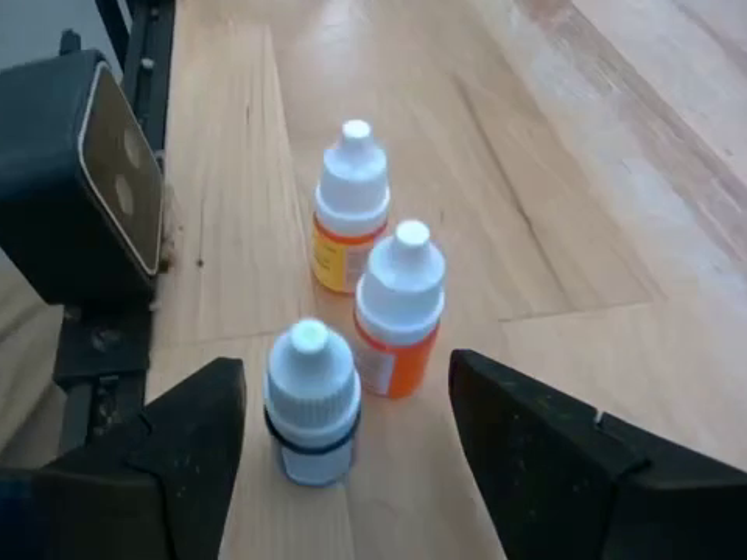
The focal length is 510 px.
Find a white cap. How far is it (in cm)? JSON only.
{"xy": [352, 192], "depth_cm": 11.2}
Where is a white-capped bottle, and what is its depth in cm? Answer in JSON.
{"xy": [310, 378], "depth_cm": 7.8}
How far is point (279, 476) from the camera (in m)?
0.11
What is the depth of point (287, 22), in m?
0.23
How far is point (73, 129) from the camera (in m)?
0.10
